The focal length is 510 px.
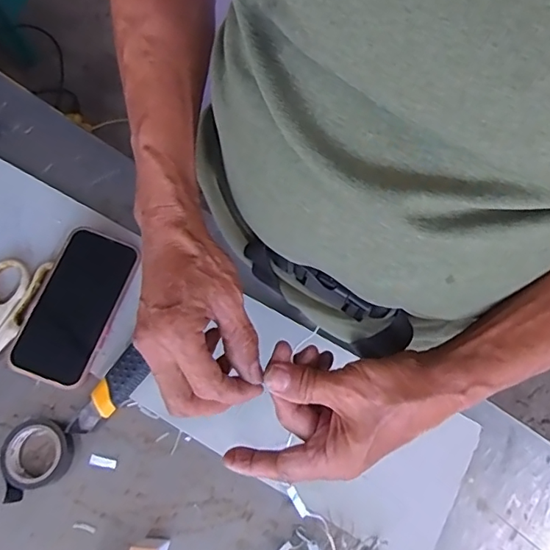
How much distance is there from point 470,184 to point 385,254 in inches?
2.47

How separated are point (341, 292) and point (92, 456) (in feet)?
0.961

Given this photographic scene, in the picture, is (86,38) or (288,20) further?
(86,38)

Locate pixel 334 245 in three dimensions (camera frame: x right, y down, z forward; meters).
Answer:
(0.037, -0.018, 0.314)

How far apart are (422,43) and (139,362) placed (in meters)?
0.377

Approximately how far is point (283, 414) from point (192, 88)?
9.76 inches

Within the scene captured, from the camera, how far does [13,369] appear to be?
0.494 m

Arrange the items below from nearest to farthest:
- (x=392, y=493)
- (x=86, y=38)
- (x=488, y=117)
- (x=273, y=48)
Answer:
1. (x=488, y=117)
2. (x=273, y=48)
3. (x=392, y=493)
4. (x=86, y=38)

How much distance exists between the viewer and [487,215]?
0.272 meters

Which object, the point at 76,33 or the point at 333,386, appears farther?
the point at 76,33

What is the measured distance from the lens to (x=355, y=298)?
34.5 cm

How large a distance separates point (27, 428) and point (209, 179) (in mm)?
282

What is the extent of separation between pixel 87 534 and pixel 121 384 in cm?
13.0

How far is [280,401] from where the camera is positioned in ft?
1.194

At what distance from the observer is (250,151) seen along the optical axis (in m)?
0.322

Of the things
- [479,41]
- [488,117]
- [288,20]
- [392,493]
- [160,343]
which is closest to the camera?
[479,41]

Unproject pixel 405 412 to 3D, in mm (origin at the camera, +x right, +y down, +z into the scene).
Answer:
(81, 85, 322)

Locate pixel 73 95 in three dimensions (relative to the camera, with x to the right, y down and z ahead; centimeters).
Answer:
(-57.7, -51.3, 144.0)

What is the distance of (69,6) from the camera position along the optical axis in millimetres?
1581

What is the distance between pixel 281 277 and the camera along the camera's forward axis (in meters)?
0.388

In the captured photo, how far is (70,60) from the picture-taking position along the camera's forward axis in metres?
1.470

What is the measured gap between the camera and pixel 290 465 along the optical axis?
34.6 centimetres
